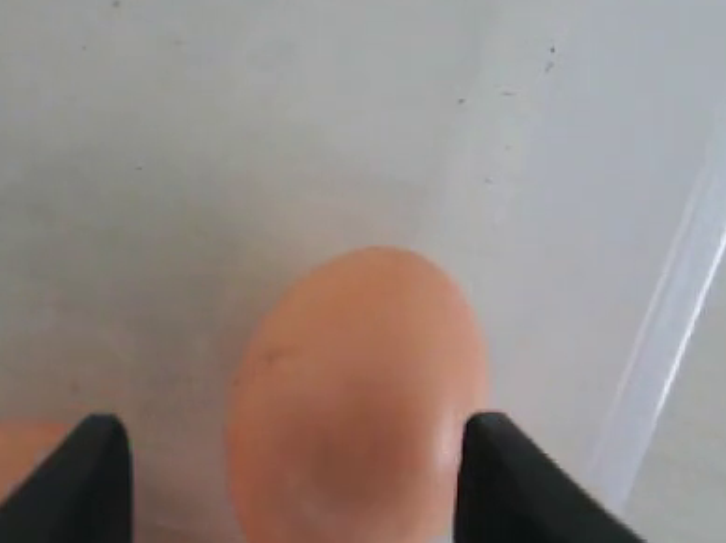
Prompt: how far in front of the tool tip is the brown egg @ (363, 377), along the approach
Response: 0.8 inches

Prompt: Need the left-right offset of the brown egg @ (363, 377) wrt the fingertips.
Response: Right by 0.4 inches

